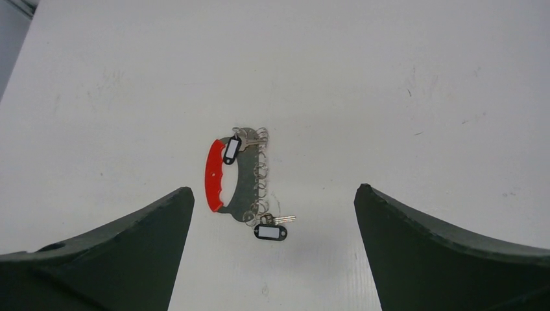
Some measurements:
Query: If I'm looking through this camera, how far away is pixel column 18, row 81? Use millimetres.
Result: 599 millimetres
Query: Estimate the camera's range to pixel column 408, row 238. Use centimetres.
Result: 9.1 centimetres
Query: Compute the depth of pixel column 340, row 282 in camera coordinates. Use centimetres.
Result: 36.8 centimetres
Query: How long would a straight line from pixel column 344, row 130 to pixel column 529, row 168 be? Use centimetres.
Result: 24.5 centimetres
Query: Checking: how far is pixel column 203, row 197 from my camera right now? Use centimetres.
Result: 43.9 centimetres
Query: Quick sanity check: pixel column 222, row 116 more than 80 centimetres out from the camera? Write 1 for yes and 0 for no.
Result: 0
